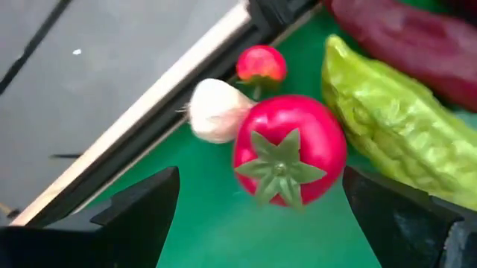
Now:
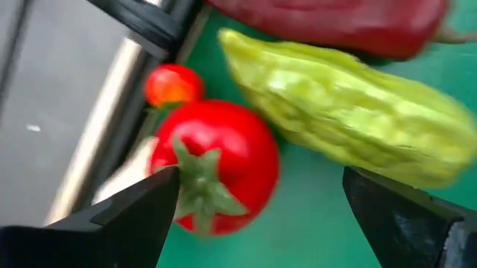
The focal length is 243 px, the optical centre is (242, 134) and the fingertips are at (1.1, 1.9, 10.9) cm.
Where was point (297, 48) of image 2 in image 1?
[388, 70]
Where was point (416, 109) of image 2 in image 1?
[471, 150]
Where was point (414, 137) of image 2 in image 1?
[461, 171]
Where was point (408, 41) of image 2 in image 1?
out of view
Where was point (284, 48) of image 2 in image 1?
[377, 66]
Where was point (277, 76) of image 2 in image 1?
[365, 86]
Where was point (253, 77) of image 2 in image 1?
[341, 80]
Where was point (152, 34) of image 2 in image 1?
[268, 13]
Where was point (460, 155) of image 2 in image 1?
out of view
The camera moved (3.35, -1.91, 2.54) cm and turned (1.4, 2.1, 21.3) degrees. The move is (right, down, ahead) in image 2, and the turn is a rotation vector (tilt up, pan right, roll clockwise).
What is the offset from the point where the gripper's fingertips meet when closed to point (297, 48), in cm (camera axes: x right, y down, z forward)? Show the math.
Same point in image 1: (388, 70)
Lens distortion: small
With the camera's turn undone = (388, 70) rotated by (-1.4, -2.1, -21.3) degrees = (344, 32)
Parallax in x = 344 - 297 = 47 px
Pixels from centre = 344 - 242 = 102 px
Depth = (focal length × move right - pixels from centre × move ahead) / parallax = (243 × 3.35 - 102 × 2.54) / 47 = (814.05 - 259.08) / 47 = 554.97 / 47 = 11.8 cm
Right of the camera = (x - centre x) × depth / focal length = (297 - 242) × 11.8 / 243 = 2.7 cm
Down from the camera = (y - centre y) × depth / focal length = (48 - 134) × 11.8 / 243 = -4.2 cm
From the fingertips = (right, down, depth) - fingertips = (2.7, -4.2, 11.8) - (1.1, 1.9, 10.9) = (1.6, -6.1, 0.9) cm
Would closing now pinch that exact spot? no
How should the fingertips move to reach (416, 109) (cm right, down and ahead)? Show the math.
Same point in image 1: (471, 150)
Lens distortion: small
With the camera's turn undone = (471, 150) rotated by (-1.4, -2.1, -21.3) degrees = (446, 75)
Parallax in y = 75 - 109 = -34 px
Pixels from centre = 75 - 134 = -59 px
Depth = (focal length × move down - pixels from centre × move ahead) / parallax = (243 × (-1.91) - (-59) × 2.54) / (-34) = (-464.13 - (-149.86)) / (-34) = -314.27 / (-34) = 9.2 cm
Right of the camera = (x - centre x) × depth / focal length = (416 - 242) × 9.2 / 243 = 6.6 cm
Down from the camera = (y - centre y) × depth / focal length = (109 - 134) × 9.2 / 243 = -0.9 cm
From the fingertips = (right, down, depth) - fingertips = (6.6, -0.9, 9.2) - (1.1, 1.9, 10.9) = (5.5, -2.8, -1.7) cm
Would closing now pinch that exact spot? no
